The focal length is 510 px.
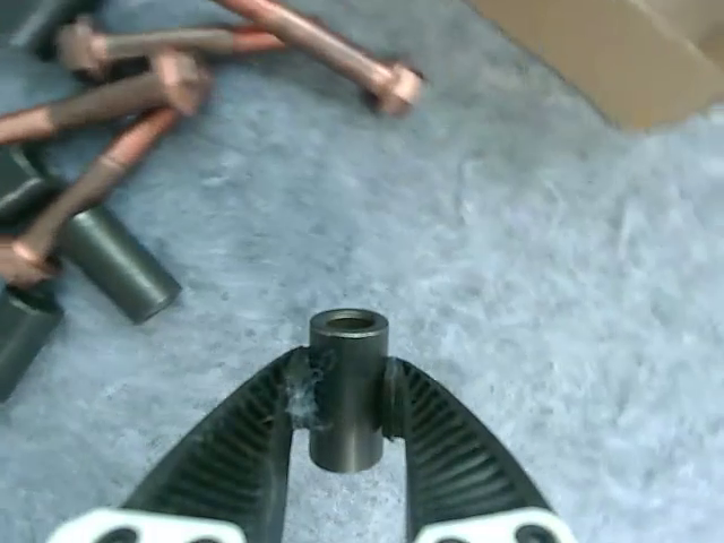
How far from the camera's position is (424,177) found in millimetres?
163

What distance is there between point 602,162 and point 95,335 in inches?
6.73

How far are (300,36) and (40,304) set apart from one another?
0.361 feet

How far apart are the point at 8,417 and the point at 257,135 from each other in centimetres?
12.0

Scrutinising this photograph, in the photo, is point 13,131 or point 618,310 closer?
point 13,131

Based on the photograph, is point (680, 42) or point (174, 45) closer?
point (680, 42)

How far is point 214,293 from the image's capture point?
16.3 cm

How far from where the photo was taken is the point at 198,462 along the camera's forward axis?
8.7cm

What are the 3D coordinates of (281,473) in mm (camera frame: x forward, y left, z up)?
(91, 17, -36)

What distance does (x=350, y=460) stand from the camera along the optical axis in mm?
116

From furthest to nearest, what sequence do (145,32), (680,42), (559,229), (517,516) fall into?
1. (559,229)
2. (145,32)
3. (680,42)
4. (517,516)

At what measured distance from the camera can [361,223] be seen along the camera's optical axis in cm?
16.3

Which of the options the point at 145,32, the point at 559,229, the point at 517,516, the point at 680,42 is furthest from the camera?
the point at 559,229

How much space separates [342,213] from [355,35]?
55 mm

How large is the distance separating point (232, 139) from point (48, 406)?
0.103 metres

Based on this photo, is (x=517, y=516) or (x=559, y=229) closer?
(x=517, y=516)

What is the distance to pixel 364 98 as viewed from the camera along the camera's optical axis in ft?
0.526

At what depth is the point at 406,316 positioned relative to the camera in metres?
0.166

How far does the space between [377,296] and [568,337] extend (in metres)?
0.065

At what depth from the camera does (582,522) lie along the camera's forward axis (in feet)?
0.573

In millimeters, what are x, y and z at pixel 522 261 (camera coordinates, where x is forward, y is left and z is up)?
(166, -48, 3)

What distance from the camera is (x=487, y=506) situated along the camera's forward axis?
80mm

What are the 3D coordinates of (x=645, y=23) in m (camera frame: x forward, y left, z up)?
(0.114, -0.060, 0.055)
